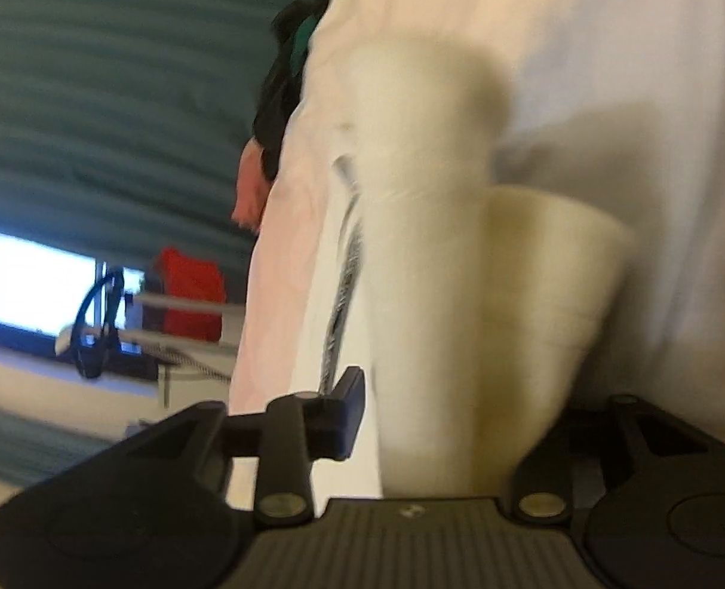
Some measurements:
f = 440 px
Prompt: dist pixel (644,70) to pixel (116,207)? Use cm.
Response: 164.1cm

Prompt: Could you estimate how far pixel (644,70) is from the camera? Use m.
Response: 0.093m

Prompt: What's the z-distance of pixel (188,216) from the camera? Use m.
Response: 1.495m

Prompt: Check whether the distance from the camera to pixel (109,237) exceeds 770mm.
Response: yes

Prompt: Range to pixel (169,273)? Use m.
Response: 1.188m

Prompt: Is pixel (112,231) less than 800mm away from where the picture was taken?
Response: no

